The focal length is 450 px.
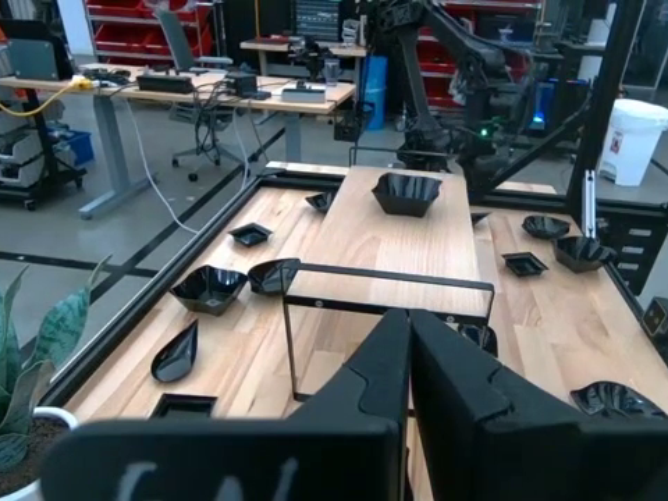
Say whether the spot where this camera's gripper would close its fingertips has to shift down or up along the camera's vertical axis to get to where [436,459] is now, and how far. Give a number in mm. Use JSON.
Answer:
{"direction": "down", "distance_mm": 18}

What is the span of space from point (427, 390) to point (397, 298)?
1.193 ft

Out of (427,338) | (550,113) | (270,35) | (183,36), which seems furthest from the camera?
(270,35)

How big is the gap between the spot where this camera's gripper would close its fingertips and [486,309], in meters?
0.342

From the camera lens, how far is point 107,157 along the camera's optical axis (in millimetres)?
2914

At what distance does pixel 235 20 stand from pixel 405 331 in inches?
207.50

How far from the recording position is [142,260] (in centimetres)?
238.5

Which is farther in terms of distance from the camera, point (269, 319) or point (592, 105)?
point (592, 105)

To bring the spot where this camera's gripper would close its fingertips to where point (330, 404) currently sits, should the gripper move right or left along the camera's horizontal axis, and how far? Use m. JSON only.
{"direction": "left", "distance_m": 0.019}

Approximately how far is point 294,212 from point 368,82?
3173mm

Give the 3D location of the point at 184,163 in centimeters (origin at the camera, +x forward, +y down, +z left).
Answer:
(355.0, -66.3, 113.3)

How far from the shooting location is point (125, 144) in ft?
11.747

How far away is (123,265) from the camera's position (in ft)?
7.727

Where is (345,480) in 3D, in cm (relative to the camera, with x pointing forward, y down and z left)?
(3.5, 1.8, -0.1)

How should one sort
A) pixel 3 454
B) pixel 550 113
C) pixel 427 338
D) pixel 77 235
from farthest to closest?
pixel 550 113 → pixel 77 235 → pixel 3 454 → pixel 427 338

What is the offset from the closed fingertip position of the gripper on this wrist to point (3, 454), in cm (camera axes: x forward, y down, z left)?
(25.6, 13.7, 27.2)

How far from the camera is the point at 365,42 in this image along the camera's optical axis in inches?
181.13

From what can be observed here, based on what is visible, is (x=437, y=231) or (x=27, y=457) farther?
(x=437, y=231)

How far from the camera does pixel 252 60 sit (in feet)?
15.400

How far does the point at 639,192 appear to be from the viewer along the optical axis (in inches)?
131.41

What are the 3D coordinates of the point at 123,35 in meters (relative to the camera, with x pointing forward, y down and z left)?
(4.726, -2.170, 2.116)

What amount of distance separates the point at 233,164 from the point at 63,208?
3.888 feet

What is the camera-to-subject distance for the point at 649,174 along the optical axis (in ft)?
11.757

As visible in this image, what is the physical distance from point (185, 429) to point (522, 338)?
0.652 m

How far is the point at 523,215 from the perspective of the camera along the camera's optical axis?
97.2cm

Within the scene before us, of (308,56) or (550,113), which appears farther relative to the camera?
(550,113)

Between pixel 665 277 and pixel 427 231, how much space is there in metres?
2.448
